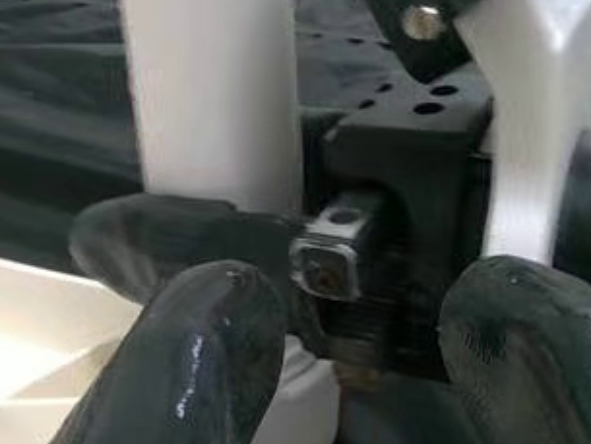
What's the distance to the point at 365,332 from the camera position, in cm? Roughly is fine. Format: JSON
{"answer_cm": 15}
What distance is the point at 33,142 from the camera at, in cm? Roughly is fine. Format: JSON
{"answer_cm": 40}
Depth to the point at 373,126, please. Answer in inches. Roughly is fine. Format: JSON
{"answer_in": 6}
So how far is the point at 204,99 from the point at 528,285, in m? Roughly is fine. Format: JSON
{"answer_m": 0.10}
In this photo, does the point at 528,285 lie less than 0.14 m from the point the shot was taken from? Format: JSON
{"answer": true}
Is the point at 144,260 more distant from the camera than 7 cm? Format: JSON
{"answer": true}
